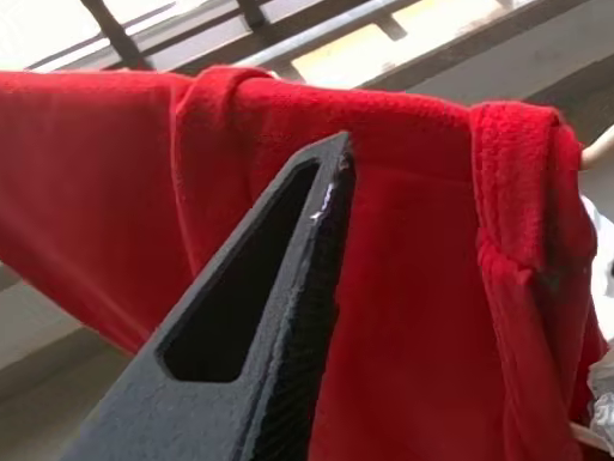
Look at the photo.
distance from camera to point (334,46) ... 0.911 metres.
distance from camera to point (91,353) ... 1.123 metres.
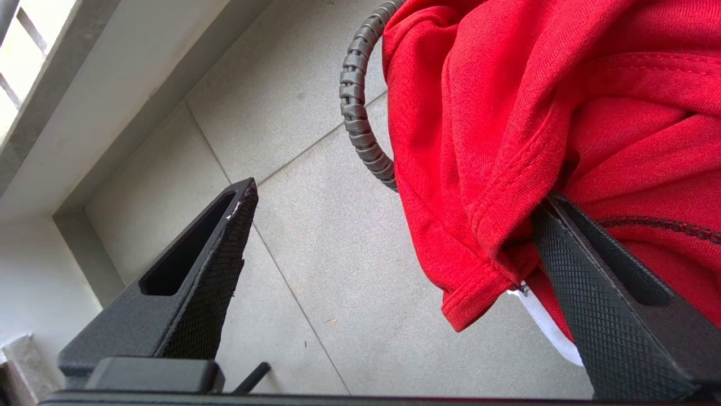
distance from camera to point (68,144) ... 0.722 metres.
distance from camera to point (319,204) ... 0.711 metres.
